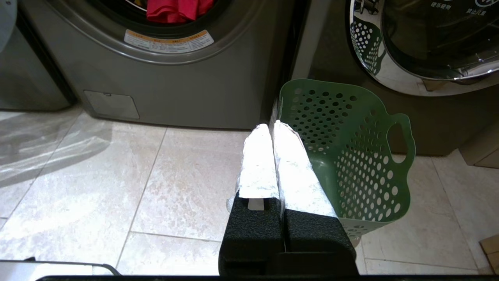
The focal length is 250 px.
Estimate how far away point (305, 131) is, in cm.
81.8
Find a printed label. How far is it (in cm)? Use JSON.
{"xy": [182, 45], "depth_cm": 69.6}
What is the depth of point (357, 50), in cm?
60.8
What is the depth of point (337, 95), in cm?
70.8
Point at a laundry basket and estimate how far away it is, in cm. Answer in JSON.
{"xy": [337, 115], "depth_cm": 75.6}
